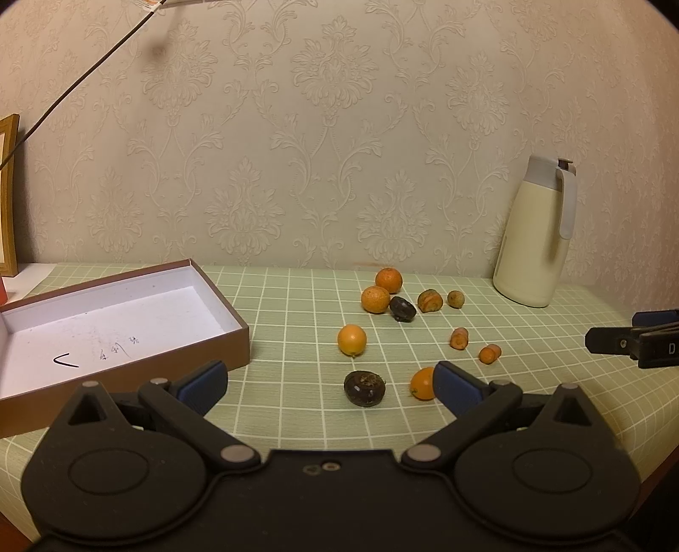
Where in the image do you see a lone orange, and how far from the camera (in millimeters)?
(352, 339), 338 millimeters

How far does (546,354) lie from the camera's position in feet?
1.218

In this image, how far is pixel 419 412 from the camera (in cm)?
27.7

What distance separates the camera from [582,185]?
54.6 cm

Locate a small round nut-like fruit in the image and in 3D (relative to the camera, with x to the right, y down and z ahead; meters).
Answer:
(455,299), at (0.190, 0.016, 0.464)

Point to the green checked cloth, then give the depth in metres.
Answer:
[297,424], 0.254 metres

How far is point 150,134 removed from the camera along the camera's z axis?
43.6 cm

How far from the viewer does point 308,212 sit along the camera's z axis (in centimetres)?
53.4

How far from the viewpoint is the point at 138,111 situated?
1.351 feet

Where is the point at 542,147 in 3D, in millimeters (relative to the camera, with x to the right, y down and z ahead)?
(438, -296, 506)

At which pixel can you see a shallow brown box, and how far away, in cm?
(127,310), 37.3 cm

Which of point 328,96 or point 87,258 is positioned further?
point 87,258

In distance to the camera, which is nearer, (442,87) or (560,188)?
(560,188)

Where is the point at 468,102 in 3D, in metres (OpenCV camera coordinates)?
(0.246, -0.339, 0.466)

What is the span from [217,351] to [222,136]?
36.5 centimetres

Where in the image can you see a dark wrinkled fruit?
(364, 388)

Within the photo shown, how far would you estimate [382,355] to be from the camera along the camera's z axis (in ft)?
1.167

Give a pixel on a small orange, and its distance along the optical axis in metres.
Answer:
(422, 384), 0.286 metres

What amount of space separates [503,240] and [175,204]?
606 millimetres

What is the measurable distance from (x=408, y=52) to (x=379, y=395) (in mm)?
530

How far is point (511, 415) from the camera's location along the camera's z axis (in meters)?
0.079

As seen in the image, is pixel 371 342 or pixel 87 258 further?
pixel 87 258

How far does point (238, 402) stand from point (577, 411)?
0.872ft
